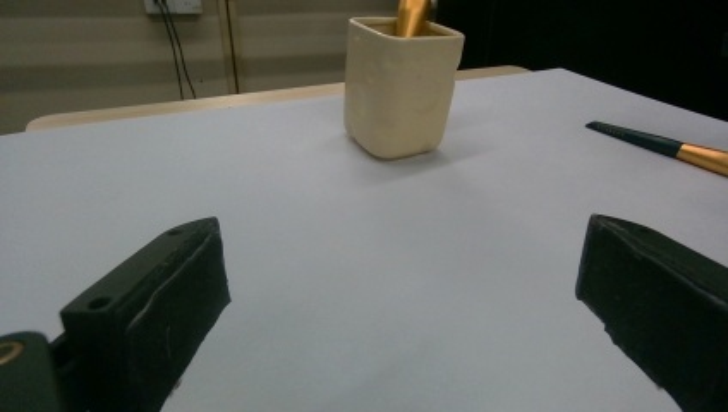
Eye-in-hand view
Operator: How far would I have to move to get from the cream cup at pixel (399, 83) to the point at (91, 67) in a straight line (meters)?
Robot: 1.284 meters
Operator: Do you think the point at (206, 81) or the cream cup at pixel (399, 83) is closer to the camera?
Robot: the cream cup at pixel (399, 83)
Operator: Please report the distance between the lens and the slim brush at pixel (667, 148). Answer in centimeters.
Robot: 40.2 centimeters
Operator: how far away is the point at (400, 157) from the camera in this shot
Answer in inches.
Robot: 13.7 inches
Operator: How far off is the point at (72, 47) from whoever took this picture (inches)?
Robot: 43.8 inches
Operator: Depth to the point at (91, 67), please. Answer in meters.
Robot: 1.163 meters
